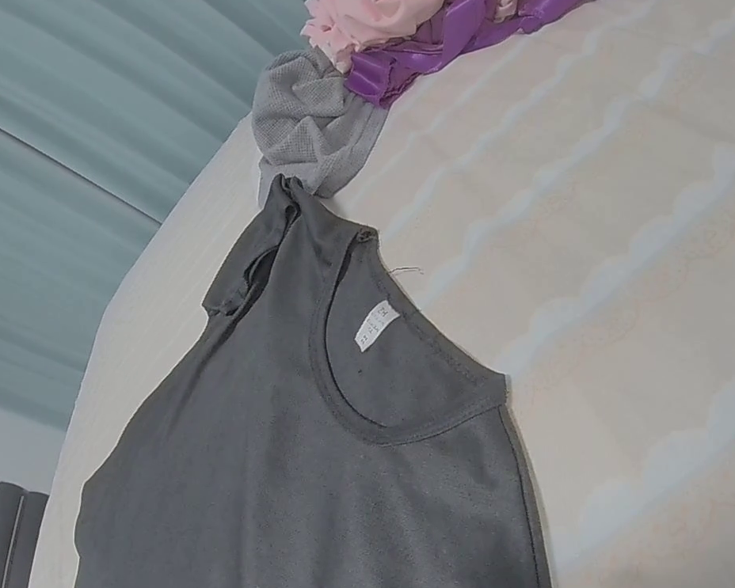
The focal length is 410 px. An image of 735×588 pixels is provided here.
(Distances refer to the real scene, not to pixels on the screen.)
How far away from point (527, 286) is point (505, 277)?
0.014 meters

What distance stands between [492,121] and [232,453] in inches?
12.08

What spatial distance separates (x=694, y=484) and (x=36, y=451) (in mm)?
2949

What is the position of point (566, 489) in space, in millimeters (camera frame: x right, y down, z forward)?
(74, 67, 129)

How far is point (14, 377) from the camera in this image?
6.022ft

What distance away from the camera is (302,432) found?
0.780ft

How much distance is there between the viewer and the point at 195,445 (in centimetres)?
32.2

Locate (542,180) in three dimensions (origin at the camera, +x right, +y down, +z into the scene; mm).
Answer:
(97, -67, 229)

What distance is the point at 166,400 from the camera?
0.420 m

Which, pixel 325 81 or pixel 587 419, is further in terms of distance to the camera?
pixel 325 81

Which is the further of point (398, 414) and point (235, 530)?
point (235, 530)

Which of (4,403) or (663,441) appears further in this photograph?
(4,403)

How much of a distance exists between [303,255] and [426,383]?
18.6cm

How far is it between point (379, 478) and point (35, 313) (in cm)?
220.8

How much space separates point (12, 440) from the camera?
1.850 meters

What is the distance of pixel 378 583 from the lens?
0.487 feet

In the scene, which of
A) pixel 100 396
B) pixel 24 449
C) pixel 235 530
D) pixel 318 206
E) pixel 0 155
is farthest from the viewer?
pixel 24 449

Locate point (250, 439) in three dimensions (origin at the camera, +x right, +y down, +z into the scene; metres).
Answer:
(-0.082, 0.100, 0.268)

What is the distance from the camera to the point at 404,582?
14.2 centimetres

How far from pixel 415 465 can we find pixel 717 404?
0.410ft

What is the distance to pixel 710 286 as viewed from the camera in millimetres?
136

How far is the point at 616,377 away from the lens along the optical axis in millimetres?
142

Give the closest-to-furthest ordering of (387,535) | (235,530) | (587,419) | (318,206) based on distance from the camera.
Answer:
(587,419), (387,535), (235,530), (318,206)
